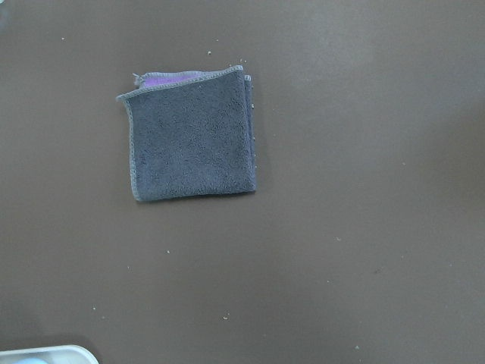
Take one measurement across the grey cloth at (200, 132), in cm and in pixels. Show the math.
Physical size ≈ 12.6 cm
Edge pixels: (129, 139), (252, 128)
Size in pixels = √((252 − 129)² + (139 − 128)²) = 123 px
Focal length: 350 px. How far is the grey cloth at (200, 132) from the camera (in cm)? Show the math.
Depth = focal length × physical size ÷ size in pixels = 350 × 12.6 ÷ 123 = 35.9 cm
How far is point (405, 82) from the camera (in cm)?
33.2
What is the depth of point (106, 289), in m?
0.355
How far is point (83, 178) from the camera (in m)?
0.372
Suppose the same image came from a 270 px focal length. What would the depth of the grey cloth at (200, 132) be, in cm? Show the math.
Depth = focal length × physical size ÷ size in pixels = 270 × 12.6 ÷ 123 = 27.7 cm
